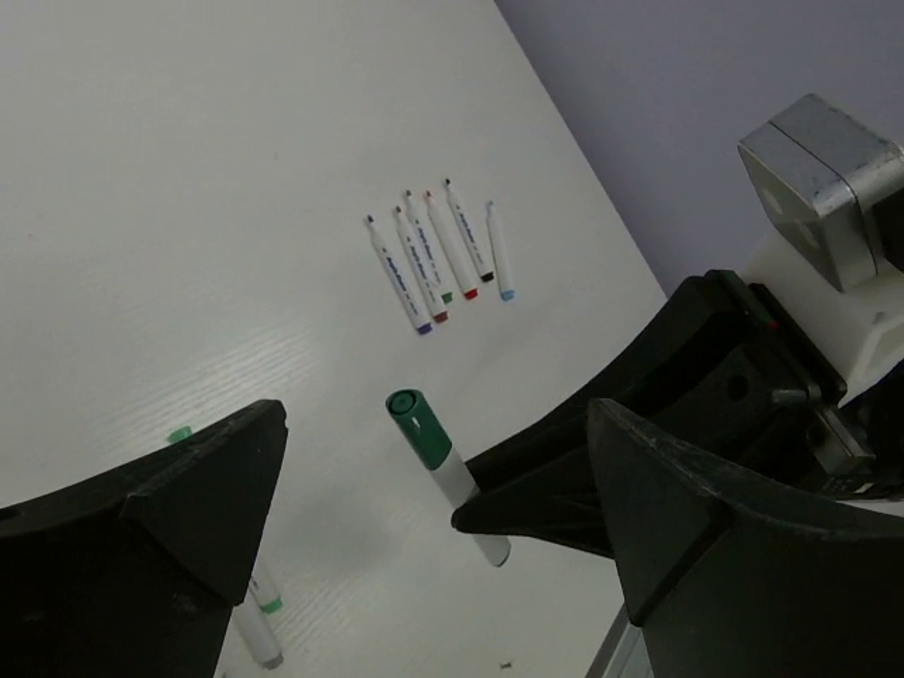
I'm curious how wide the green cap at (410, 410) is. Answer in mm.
11 mm
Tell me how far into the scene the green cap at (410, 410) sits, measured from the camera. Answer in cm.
16.8 cm
